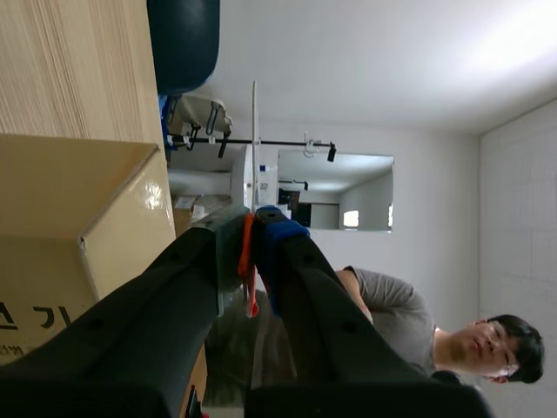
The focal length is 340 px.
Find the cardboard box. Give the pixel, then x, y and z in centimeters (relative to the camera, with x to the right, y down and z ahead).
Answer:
(79,219), at (-8.8, 0.5, 14.5)

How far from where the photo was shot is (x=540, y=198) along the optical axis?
1932mm

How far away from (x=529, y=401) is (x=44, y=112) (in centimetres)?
264.1

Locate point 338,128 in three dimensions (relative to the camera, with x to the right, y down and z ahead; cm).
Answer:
(40.5, -58.2, 253.2)

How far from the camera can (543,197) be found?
190.4 centimetres

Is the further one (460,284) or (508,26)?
(460,284)

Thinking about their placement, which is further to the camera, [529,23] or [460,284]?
[460,284]

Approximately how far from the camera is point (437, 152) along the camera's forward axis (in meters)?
2.498

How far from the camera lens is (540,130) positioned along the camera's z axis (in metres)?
1.936

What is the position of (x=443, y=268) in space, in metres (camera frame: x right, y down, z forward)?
(1.164, 0.450, 2.466)

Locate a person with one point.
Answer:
(409, 322)

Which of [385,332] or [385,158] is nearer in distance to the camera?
[385,332]

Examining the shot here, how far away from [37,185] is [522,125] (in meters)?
2.537

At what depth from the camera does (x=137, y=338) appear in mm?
63

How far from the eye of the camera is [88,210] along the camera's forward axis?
0.150 meters

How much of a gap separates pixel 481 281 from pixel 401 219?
2.361 feet

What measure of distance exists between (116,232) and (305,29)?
4.905 feet

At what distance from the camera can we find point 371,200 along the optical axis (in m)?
2.766

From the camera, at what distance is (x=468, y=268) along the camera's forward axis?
2.458 metres
